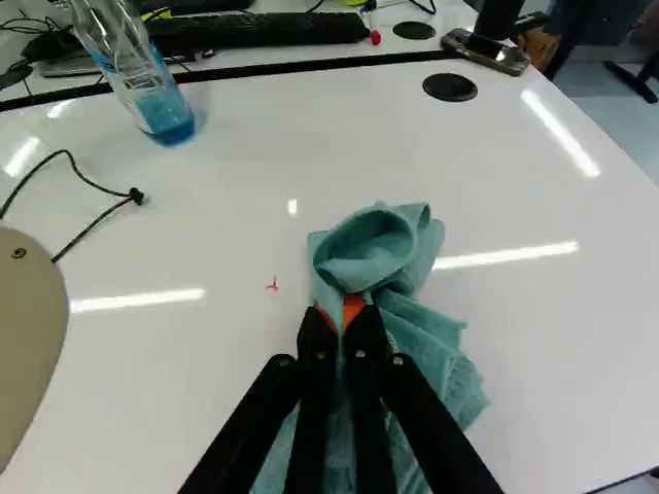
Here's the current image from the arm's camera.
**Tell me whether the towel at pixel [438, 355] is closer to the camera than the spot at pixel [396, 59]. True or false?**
True

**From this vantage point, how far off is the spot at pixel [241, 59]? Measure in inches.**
Approximately 17.9 inches.

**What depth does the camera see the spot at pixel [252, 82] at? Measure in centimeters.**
Somewhere near 41.8 centimeters.

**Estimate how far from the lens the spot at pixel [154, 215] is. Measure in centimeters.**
The depth is 27.7 centimeters.

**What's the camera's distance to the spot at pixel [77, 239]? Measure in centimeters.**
Close to 26.0 centimeters.

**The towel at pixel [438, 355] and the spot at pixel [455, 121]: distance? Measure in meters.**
approx 0.357 meters

